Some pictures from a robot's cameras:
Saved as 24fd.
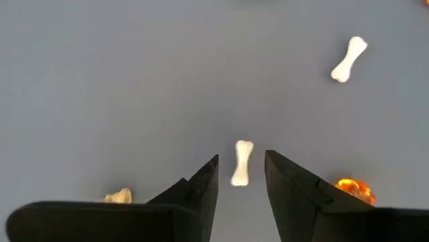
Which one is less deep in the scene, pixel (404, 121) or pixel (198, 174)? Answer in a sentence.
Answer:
Pixel (198, 174) is the nearer one.
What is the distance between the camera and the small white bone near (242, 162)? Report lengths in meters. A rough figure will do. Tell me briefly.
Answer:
Somewhere near 0.12 m.
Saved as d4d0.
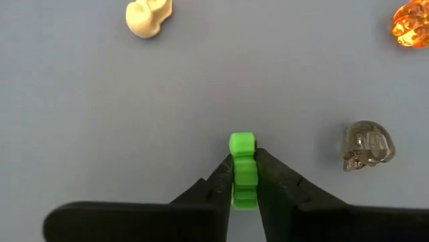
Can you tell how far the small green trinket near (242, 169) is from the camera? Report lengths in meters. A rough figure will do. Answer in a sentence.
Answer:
I'd estimate 0.09 m.
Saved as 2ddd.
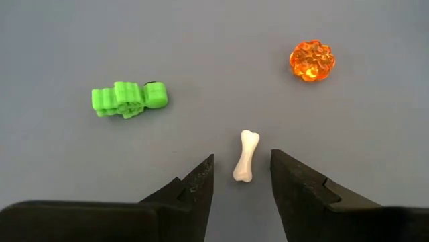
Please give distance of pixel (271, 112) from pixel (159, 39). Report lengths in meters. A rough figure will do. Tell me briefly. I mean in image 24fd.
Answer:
Roughly 0.07 m in a straight line.
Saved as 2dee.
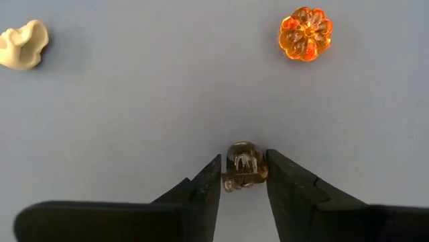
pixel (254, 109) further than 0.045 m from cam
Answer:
yes
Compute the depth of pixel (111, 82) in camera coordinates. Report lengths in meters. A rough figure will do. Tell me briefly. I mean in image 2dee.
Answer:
Around 0.11 m.
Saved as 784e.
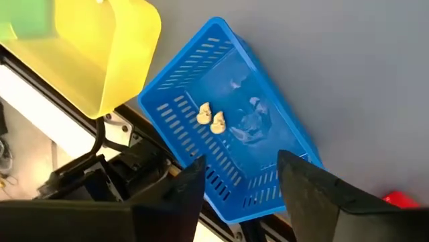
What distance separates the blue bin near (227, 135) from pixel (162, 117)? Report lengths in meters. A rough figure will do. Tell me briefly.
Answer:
0.07 m
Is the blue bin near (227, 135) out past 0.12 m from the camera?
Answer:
yes
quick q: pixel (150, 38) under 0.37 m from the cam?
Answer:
yes
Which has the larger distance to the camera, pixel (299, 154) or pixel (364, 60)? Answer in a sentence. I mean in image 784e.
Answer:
Pixel (299, 154) is more distant.
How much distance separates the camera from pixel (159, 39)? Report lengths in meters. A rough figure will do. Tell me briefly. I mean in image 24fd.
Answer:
0.11 m from the camera.
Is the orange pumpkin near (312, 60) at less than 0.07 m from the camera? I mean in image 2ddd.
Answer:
no
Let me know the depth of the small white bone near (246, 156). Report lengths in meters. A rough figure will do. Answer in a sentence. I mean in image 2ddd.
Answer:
It's roughly 0.10 m from the lens.
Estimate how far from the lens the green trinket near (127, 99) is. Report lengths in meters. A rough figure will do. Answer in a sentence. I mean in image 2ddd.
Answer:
The green trinket near (127, 99) sits about 0.10 m away.
